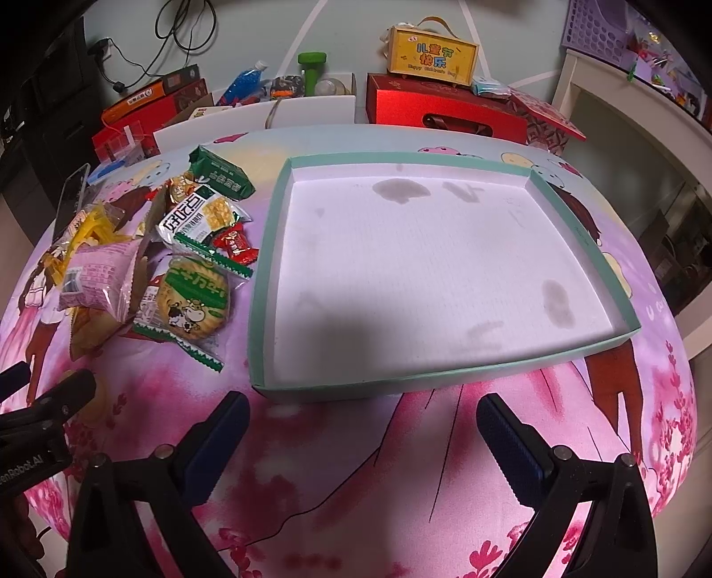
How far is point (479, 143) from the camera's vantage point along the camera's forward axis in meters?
0.344

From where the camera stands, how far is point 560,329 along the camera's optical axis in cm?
17.0

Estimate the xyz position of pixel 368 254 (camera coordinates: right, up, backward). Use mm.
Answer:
(6, 45, -205)

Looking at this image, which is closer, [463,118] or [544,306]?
[544,306]

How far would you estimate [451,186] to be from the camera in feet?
0.865

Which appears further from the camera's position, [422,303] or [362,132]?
[362,132]

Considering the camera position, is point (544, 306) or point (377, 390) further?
point (544, 306)

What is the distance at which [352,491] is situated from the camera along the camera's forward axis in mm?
121

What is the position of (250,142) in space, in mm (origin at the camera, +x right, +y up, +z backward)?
(-163, 254, -324)

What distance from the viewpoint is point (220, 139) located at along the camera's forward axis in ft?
1.112

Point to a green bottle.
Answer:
(311, 71)

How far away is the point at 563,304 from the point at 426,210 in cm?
14.8

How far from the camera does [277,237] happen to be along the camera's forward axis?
7.99 inches

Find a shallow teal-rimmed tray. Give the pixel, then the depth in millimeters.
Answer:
[263, 284], 169 millimeters

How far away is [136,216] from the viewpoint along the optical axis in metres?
0.240

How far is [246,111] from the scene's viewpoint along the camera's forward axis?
35.0cm

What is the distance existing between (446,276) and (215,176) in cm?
22.5

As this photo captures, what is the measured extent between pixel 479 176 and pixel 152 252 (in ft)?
1.194

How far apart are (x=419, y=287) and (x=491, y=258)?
0.075 m
